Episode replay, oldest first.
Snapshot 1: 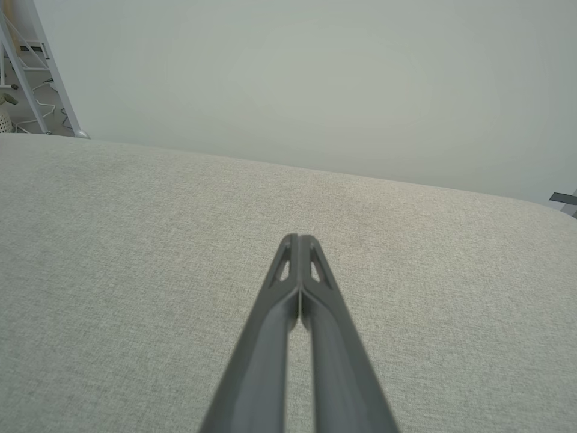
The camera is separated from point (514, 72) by 49.1 centimeters.
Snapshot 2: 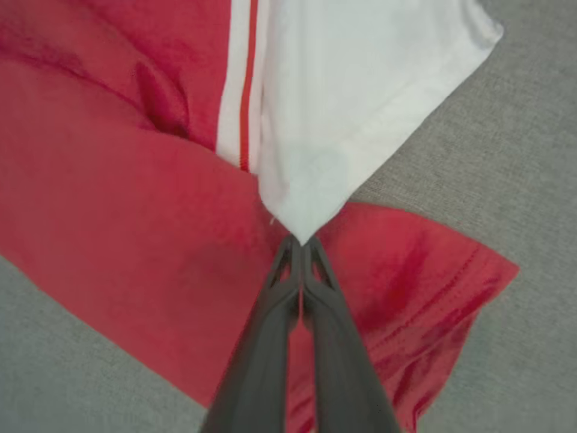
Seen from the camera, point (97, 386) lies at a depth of 16.0 centimeters.
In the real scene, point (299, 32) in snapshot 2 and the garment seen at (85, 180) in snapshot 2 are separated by 12.2 centimeters, point to point.
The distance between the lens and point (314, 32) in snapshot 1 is 52.1 centimeters.
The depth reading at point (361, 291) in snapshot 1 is 26.7 centimeters.
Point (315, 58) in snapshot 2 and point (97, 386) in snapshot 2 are 20.2 centimeters apart.
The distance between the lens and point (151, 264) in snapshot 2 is 14.6 centimeters.
